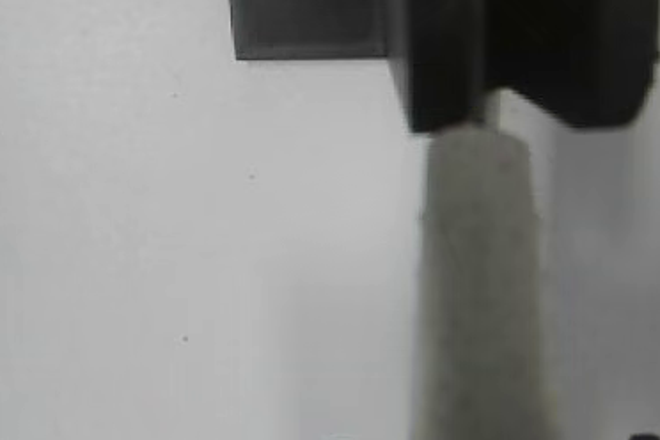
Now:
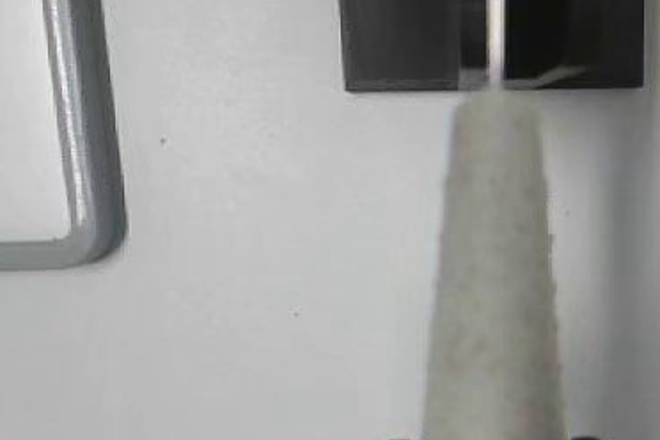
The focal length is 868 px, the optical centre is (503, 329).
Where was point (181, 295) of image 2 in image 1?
[33, 317]
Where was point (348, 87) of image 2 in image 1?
[240, 56]
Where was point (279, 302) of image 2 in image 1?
[162, 323]
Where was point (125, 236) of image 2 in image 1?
out of view
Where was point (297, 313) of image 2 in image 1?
[186, 335]
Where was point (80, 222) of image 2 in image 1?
out of view
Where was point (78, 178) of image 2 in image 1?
out of view
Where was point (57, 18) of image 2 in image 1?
out of view
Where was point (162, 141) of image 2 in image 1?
out of view
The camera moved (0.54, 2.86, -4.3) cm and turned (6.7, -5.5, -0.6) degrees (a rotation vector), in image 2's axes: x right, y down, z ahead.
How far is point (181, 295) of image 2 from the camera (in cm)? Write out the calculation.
Match in image 1: (33, 317)
Lens distortion: small
Corrected for the turn = (33, 317) rotated by (-6.7, 5.5, 0.6) degrees = (133, 413)
Parallax in y = 413 - 295 = 118 px
Pixels from centre = 413 - 329 = 84 px
Depth = (focal length · move down - pixels from centre · move ahead) / parallax = (868 · 2.86 - 84 · (-4.3)) / 118 = (2482.48 - (-361.2)) / 118 = 2843.68 / 118 = 24.1 cm
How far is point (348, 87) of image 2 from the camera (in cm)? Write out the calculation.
Match in image 1: (240, 56)
Lens distortion: small
Corrected for the turn = (240, 56) rotated by (-6.7, 5.5, 0.6) degrees = (337, 167)
Parallax in y = 167 - 87 = 80 px
Pixels from centre = 167 - 329 = -162 px
Depth = (focal length · move down - pixels from centre · move ahead) / parallax = (868 · 2.86 - (-162) · (-4.3)) / 80 = (2482.48 - 696.6) / 80 = 1785.88 / 80 = 22.3 cm
